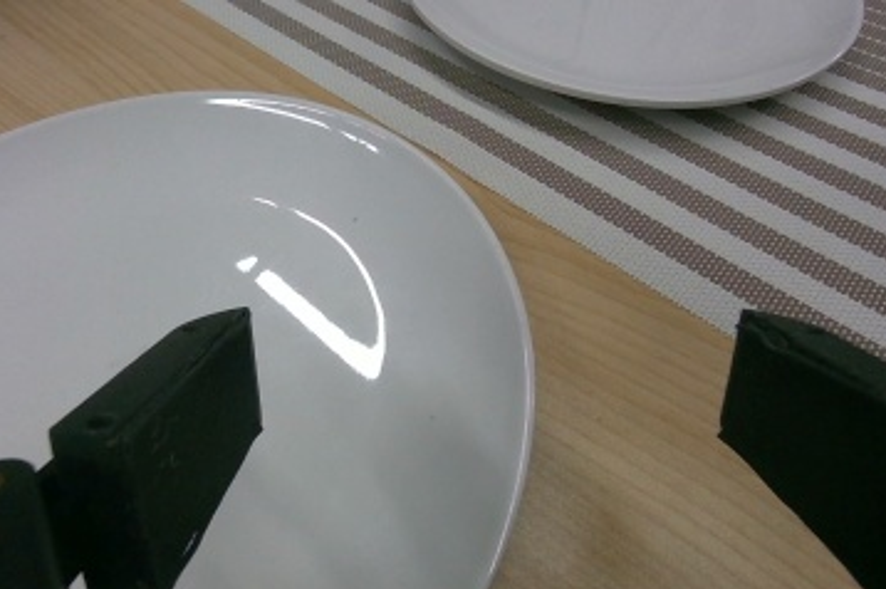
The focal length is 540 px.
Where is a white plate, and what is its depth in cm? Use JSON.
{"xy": [629, 53], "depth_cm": 22.7}
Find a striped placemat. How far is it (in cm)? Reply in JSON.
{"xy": [775, 204], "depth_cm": 18.7}
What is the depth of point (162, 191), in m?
0.177
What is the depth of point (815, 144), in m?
0.204
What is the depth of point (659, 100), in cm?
18.9
